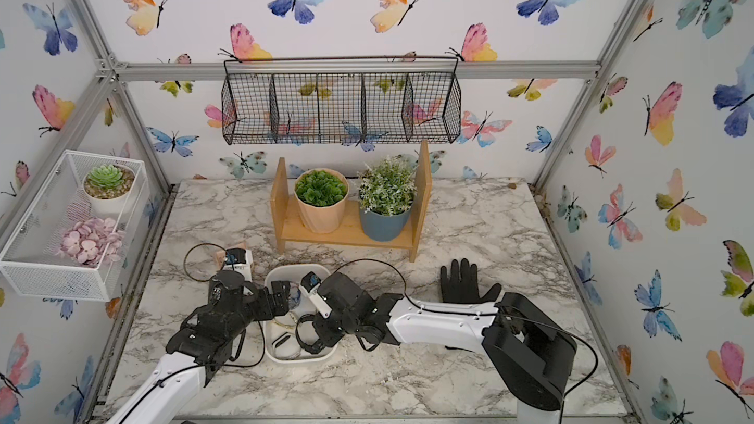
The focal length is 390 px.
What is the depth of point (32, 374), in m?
0.736
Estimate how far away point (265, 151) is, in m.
1.199
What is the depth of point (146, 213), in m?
1.191
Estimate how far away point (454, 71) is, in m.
0.933
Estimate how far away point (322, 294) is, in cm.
71.0
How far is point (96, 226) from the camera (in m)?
0.649
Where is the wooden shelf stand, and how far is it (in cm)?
(289, 231), 102.2 cm
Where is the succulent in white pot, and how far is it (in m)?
(107, 187), 0.725 m
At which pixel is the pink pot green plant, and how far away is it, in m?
(321, 193), 0.946 m
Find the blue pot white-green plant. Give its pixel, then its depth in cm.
(386, 191), 89.8 cm
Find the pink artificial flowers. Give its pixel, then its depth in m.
(93, 241), 0.634 m
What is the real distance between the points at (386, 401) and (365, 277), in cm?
30.7
